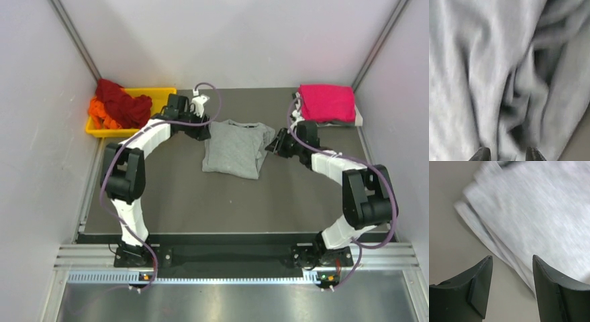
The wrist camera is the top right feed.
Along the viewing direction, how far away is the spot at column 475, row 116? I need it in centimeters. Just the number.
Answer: 20.6
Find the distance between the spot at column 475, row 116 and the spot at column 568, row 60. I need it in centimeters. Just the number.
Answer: 7.1
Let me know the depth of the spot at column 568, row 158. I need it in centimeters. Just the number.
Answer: 20.9
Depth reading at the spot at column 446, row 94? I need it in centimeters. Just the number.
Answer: 21.6
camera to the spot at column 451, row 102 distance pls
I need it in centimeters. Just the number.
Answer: 21.4
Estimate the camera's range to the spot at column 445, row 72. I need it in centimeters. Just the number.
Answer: 21.8
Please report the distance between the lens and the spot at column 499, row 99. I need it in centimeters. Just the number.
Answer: 19.3
